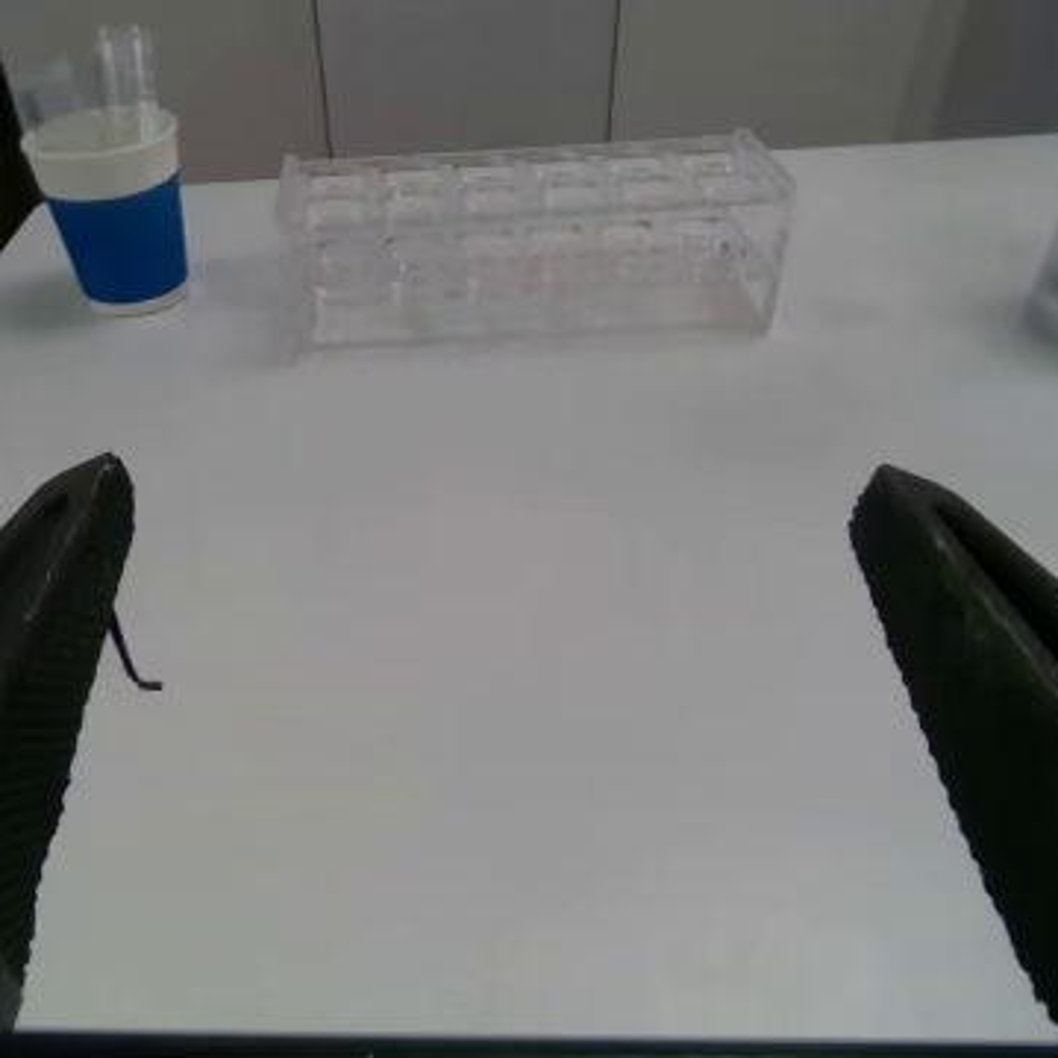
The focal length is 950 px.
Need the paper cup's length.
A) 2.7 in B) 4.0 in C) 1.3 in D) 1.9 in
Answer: B
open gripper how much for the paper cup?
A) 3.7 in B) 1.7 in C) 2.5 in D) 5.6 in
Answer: C
